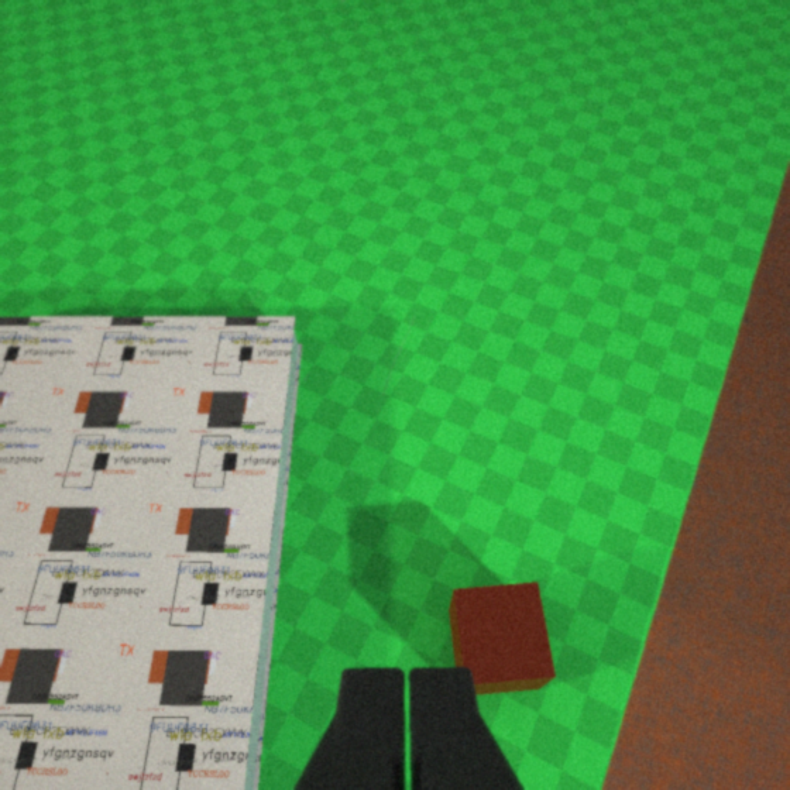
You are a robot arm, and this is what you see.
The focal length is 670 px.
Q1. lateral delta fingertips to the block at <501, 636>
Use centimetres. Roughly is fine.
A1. Right: 3 cm

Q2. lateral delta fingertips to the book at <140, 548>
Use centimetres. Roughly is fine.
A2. Left: 11 cm

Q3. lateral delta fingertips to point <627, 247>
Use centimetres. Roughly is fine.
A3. Right: 13 cm

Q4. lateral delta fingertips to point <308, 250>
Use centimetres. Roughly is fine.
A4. Left: 5 cm

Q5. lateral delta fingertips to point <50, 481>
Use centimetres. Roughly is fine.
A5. Left: 15 cm

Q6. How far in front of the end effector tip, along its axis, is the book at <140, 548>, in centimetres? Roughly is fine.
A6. 16 cm

